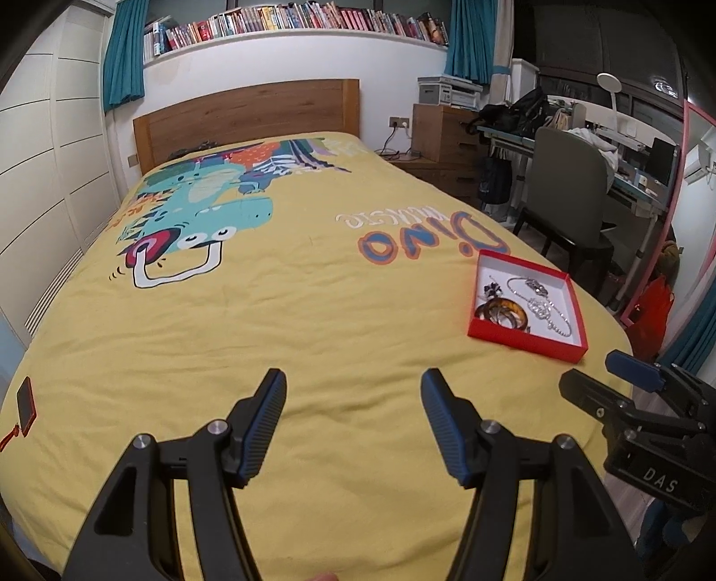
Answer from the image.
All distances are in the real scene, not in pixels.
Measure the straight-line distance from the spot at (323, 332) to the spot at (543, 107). Around 162.8cm
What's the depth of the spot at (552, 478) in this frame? Around 5.0cm
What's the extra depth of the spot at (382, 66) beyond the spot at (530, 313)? Around 101.4cm
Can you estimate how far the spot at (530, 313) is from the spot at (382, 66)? Around 198.1cm
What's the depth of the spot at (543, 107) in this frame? Around 93.4cm
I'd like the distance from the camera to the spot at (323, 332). Around 38.0cm
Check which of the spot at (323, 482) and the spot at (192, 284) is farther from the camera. The spot at (192, 284)
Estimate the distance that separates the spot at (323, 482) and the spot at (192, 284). Around 42.4cm
